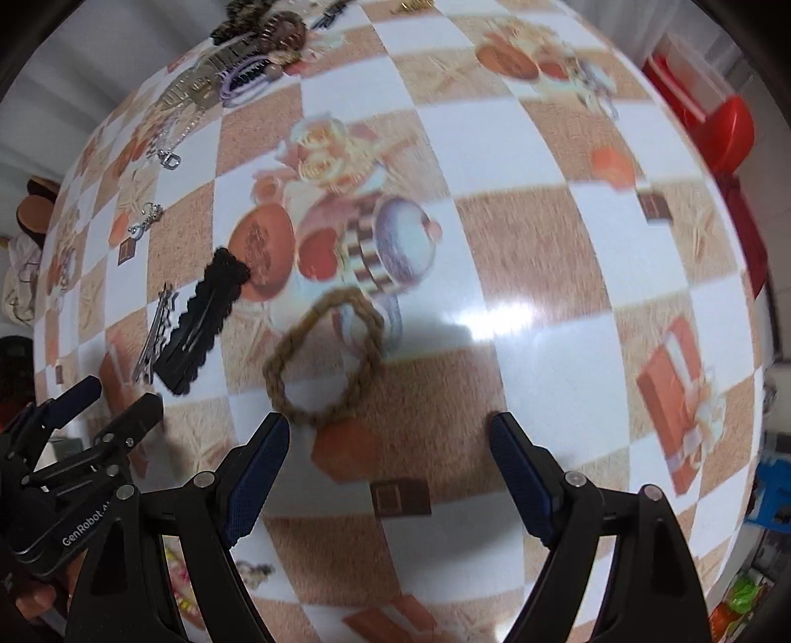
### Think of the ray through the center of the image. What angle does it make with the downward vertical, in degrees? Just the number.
10

